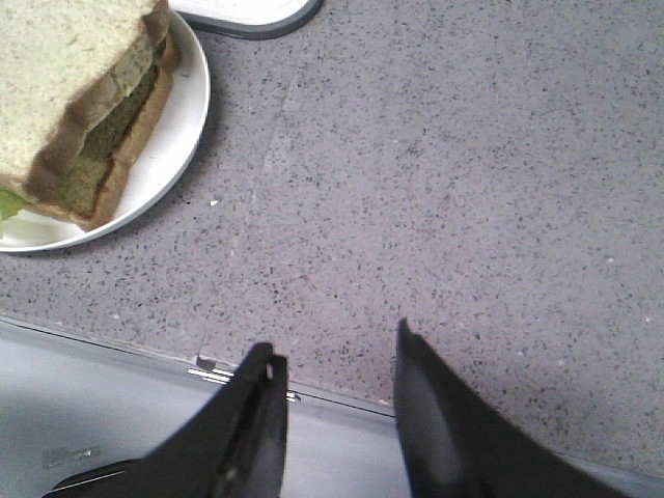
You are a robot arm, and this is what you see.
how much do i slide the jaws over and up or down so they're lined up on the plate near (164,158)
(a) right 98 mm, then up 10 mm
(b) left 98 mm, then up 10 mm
b
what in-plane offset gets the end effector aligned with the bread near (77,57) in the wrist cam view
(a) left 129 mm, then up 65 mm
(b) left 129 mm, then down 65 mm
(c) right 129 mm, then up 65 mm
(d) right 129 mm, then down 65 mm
a
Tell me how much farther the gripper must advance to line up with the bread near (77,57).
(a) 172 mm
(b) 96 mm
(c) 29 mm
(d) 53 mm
a
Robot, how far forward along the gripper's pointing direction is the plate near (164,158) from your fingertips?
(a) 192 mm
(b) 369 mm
a
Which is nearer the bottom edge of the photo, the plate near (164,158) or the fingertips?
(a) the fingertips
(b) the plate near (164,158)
a
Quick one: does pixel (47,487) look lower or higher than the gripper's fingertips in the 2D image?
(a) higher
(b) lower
b
